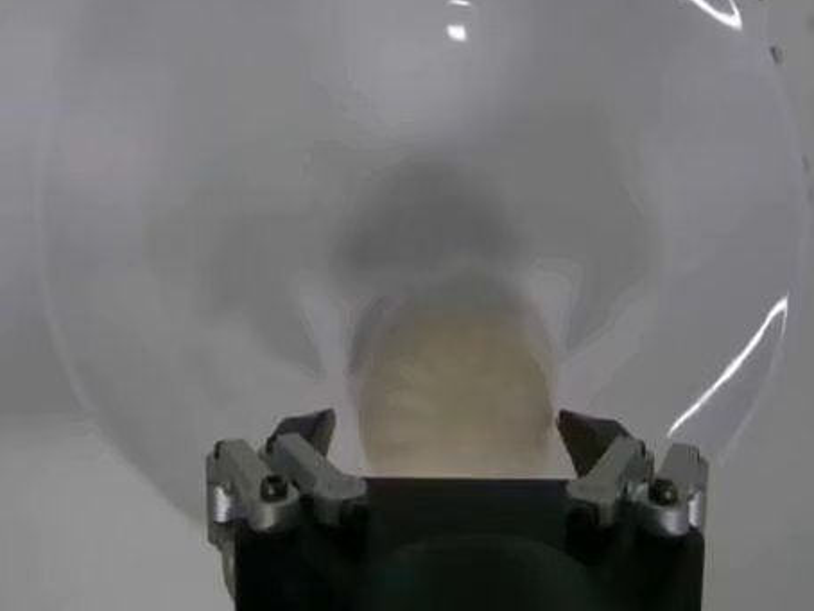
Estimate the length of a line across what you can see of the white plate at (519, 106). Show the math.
Physical size ≈ 34.5 cm
Edges: (43, 234), (802, 234)
Size in the image = 802 − 43 = 759 px
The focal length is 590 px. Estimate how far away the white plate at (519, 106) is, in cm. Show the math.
Depth = focal length × physical size / size in the image = 590 × 34.5 / 759 = 26.8 cm
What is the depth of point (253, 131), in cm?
25.3
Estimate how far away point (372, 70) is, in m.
0.259
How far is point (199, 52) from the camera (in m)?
0.246
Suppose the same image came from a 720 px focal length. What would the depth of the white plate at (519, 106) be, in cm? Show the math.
Depth = focal length × physical size / size in the image = 720 × 34.5 / 759 = 32.7 cm
